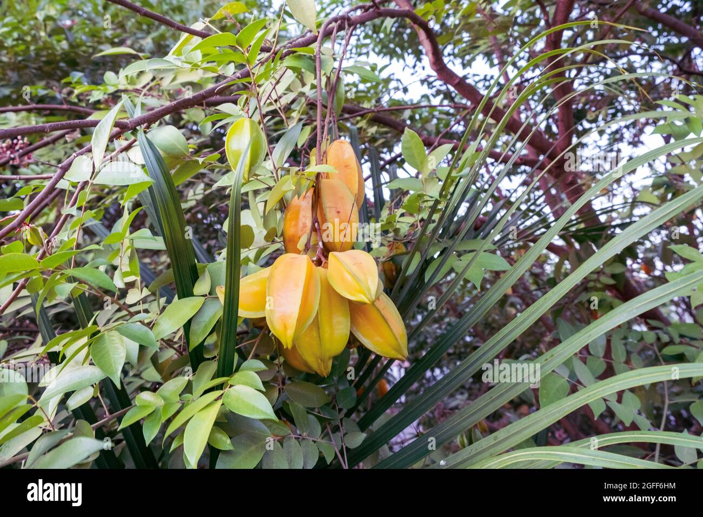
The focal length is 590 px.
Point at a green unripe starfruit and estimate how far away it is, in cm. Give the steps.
Pixel: (244, 141)
Endpoints: (244, 117), (246, 180)
Apparent size = √((246 − 244)² + (180 − 117)²) = 63 px
True size ≈ 6.6 cm
Depth = focal length × true size ÷ apparent size = 590 × 6.6 ÷ 63 = 61.8 cm
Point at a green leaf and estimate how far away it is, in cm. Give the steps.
Pixel: (171, 226)
Endpoints: (127, 101), (201, 360)
Apparent size = √((201 − 127)² + (360 − 101)²) = 269 px
True size ≈ 28.2 cm
Depth = focal length × true size ÷ apparent size = 590 × 28.2 ÷ 269 = 61.9 cm
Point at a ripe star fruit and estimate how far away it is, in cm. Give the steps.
Pixel: (325, 329)
Endpoints: (317, 373), (327, 271)
Apparent size = √((327 − 317)² + (373 − 271)²) = 102 px
True size ≈ 10.7 cm
Depth = focal length × true size ÷ apparent size = 590 × 10.7 ÷ 102 = 61.9 cm
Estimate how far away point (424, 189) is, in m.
0.847
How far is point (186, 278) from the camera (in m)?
0.661
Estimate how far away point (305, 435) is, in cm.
67.4
